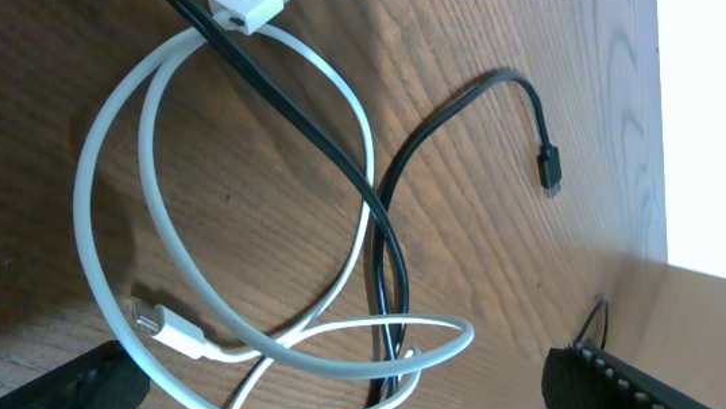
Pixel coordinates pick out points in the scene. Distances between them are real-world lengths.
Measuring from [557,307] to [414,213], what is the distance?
0.279m

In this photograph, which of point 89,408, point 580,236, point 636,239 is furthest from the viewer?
point 636,239

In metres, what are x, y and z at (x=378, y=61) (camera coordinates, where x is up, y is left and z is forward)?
(0.052, -0.006, 0.162)

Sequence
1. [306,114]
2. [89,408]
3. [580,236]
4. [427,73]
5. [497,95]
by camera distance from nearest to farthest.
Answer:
[89,408], [306,114], [427,73], [497,95], [580,236]

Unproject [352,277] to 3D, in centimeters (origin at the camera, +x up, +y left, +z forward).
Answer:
(-3.0, 0.4, 17.9)

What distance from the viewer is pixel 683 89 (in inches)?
19.88

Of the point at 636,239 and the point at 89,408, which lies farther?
the point at 636,239

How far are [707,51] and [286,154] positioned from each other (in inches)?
19.58

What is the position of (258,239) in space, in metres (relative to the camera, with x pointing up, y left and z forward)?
(-0.011, 0.034, 0.140)

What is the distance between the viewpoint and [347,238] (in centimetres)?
17.2

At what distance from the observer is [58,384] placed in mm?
70

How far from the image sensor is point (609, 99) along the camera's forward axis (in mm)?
380

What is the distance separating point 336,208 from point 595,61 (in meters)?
0.276

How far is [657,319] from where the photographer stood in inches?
36.87

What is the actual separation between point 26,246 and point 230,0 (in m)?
0.073

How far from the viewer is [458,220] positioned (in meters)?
0.233

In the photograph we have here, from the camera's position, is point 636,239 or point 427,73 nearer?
point 427,73

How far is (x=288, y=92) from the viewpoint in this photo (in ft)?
0.447

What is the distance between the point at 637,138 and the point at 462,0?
1.307 ft

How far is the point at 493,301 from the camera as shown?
294 millimetres

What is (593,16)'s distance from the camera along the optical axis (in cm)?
31.0

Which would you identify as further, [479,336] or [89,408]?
[479,336]

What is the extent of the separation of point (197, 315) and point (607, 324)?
0.630 metres
